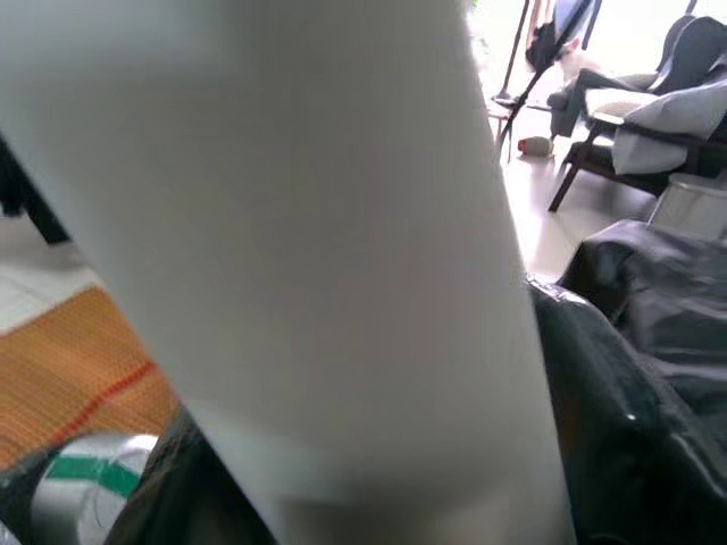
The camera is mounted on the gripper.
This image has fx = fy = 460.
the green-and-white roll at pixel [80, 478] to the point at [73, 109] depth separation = 243 millimetres
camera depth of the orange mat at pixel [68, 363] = 849 millimetres
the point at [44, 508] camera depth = 285 millimetres
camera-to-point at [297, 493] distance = 59 millimetres
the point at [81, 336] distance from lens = 884 millimetres
